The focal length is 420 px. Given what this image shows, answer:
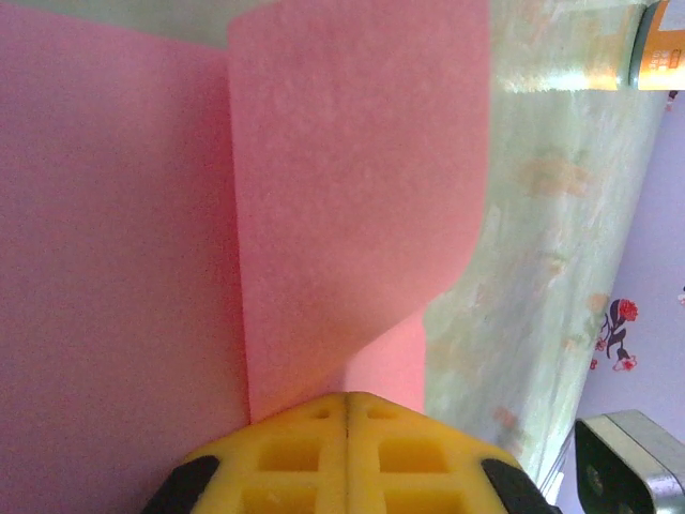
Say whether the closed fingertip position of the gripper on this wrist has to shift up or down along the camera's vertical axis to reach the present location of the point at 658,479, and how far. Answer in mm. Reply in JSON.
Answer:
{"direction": "down", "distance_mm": 38}

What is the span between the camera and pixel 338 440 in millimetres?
69

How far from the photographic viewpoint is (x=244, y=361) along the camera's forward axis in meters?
0.071

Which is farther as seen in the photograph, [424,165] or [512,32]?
[512,32]

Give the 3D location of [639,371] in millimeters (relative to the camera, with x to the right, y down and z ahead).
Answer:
(416, 160, 584)

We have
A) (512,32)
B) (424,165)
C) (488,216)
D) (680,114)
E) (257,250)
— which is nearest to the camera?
(257,250)

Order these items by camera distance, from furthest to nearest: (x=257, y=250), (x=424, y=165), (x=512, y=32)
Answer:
(x=512, y=32)
(x=424, y=165)
(x=257, y=250)

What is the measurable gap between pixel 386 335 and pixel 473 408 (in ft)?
0.347

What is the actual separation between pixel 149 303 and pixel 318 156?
0.035m

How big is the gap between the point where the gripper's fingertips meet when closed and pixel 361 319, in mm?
17

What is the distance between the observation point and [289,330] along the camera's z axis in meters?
0.076

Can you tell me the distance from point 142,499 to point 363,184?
2.48 inches

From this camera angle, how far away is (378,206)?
8.6 centimetres

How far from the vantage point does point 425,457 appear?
0.071 meters

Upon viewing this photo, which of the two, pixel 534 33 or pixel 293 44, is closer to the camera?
pixel 293 44

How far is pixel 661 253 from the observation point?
1.853 ft

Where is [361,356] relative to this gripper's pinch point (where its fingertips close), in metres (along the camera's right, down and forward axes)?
(0.003, -0.007, 0.001)

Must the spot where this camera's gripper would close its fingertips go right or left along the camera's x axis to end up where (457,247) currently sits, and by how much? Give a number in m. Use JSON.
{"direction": "right", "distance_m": 0.033}

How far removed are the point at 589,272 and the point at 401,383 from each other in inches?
12.12

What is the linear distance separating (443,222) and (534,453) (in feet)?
1.139

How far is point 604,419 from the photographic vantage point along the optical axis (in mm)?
153

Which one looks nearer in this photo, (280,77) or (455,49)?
(280,77)

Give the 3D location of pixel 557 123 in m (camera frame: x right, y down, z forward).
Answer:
(0.092, -0.057, 0.179)

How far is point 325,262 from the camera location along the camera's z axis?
0.078 meters

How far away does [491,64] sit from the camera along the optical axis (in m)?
0.116

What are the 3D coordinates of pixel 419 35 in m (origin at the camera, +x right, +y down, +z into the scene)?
(0.015, -0.045, 0.084)

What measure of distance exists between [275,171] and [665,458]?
0.153 meters
